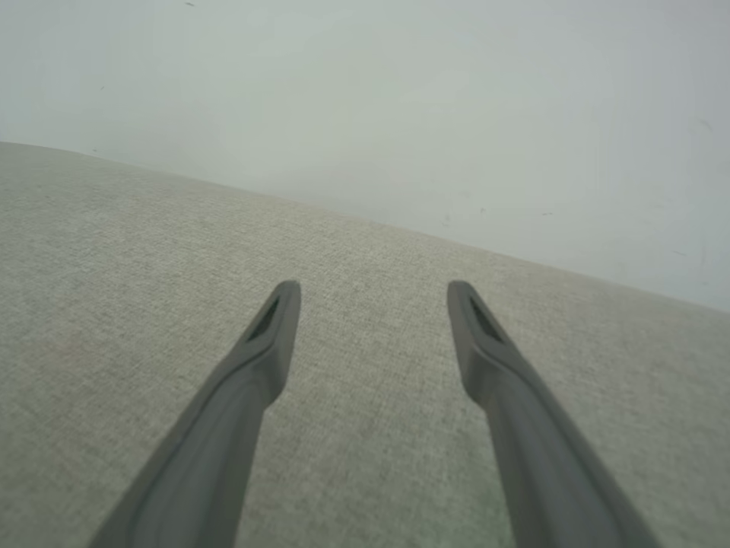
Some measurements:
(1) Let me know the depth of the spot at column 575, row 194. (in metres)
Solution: It's roughly 0.400 m from the lens.
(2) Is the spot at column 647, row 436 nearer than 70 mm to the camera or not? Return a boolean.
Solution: False
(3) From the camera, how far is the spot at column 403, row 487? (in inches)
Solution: Estimated at 4.1 in.
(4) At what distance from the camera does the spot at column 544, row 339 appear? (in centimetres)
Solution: That's 16.9 cm.
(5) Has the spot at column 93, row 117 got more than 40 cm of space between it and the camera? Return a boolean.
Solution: True
